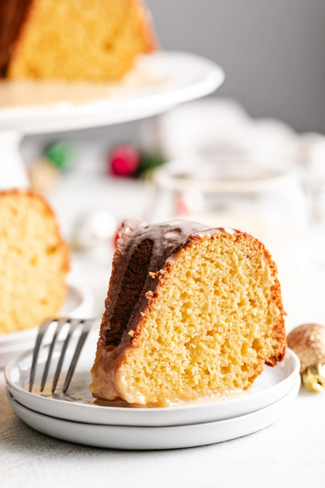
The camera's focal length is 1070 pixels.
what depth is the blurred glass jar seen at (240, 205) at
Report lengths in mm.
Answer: Around 794 mm
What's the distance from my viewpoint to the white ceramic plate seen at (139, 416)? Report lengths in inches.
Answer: Around 21.4 in
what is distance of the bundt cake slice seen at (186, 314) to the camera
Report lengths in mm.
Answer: Around 578 mm
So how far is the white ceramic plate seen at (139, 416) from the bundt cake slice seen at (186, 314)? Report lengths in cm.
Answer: Around 6.5 cm
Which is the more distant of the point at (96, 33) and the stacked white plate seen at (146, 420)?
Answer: The point at (96, 33)
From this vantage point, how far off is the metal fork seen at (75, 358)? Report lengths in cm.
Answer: Around 62.3 cm
